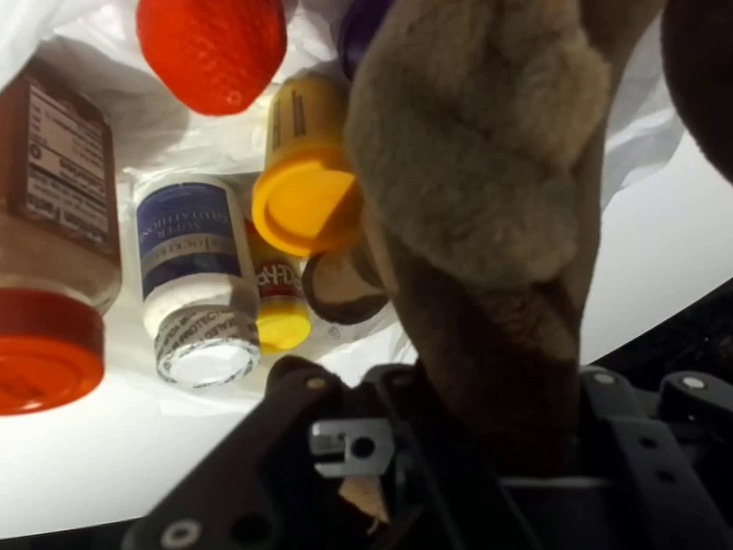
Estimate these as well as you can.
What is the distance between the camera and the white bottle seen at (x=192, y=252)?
8.6 inches.
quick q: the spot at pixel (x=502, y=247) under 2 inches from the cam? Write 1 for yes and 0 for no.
0
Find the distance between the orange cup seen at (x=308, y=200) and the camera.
Approximately 7.8 inches.
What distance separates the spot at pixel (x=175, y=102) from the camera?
About 8.2 inches.
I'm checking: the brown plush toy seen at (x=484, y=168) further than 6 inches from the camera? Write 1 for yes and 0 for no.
0
